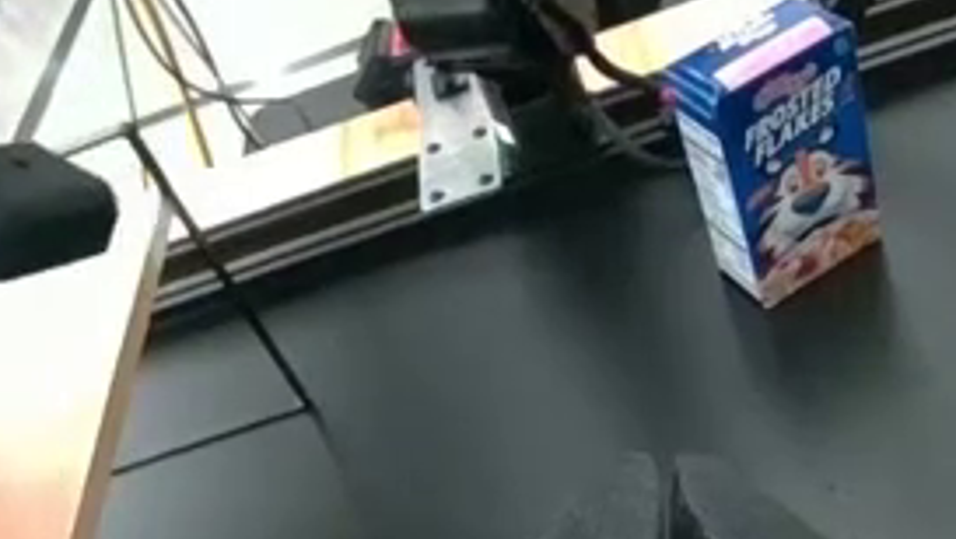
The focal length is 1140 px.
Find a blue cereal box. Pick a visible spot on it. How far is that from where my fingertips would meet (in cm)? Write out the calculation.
Where the fingertips would meet: pixel (665, 502), depth ≈ 11.0 cm
Blue cereal box: pixel (772, 124), depth ≈ 48.6 cm
Forward = object depth - fingertip depth = 48.6 - 11.0 = 37.6 cm
Right of the fingertips ≈ 8.1 cm
Down from the fingertips ≈ -9.6 cm
Distance = √(forward² + right² + down²) = √(37.6² + 8.1² + (-9.6)²) = 39.6 cm
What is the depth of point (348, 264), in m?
0.667
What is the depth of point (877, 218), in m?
0.543
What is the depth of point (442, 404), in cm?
55.9
